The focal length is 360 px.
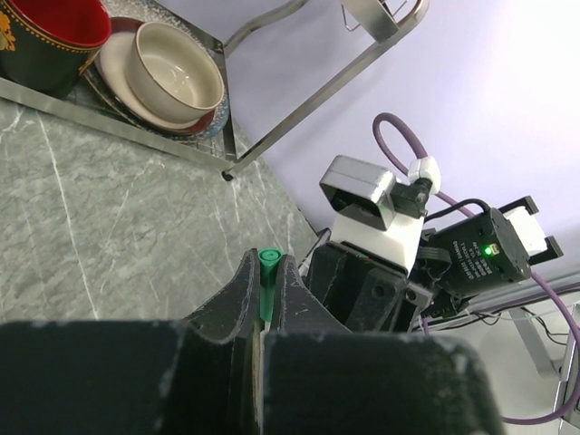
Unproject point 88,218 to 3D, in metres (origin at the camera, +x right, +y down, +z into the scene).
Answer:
(-0.241, -0.001, 0.424)

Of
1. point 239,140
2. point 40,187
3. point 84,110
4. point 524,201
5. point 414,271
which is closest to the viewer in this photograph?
point 414,271

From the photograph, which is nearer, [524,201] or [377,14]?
[377,14]

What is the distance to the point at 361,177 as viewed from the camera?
0.206 meters

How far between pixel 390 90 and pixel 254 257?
24.91 inches

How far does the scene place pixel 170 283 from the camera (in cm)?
46.9

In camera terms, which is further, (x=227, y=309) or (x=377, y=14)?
(x=377, y=14)

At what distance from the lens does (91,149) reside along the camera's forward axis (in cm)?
47.0

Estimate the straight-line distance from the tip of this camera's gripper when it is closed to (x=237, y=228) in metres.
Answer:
0.471

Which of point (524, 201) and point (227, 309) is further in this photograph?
point (524, 201)

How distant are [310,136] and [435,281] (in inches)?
21.69

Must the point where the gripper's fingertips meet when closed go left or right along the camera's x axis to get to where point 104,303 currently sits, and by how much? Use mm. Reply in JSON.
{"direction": "left", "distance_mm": 201}

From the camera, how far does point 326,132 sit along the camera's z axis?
75.1cm

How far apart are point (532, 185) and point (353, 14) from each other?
47.4 centimetres

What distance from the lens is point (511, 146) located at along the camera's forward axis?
0.634 meters

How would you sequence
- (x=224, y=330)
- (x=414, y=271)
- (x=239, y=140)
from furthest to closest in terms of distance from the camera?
(x=239, y=140)
(x=414, y=271)
(x=224, y=330)

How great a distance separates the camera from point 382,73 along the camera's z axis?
26.16 inches

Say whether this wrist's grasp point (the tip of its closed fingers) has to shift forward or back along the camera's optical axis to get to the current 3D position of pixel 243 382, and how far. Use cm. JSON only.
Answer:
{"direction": "back", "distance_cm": 8.9}

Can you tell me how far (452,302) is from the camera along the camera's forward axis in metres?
0.315

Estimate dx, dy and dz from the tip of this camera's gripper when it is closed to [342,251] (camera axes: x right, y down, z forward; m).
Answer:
(0.040, 0.003, 0.081)

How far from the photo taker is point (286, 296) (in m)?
0.095

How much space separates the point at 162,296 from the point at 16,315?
15.4 centimetres

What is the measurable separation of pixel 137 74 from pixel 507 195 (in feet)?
2.188

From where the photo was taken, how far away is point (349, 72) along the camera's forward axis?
49.5 centimetres

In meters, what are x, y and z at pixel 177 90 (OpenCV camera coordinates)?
(-0.177, -0.206, 0.561)

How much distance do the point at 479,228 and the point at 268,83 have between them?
61.2 centimetres

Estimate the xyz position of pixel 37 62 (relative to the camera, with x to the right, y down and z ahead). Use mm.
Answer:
(-263, -164, 368)
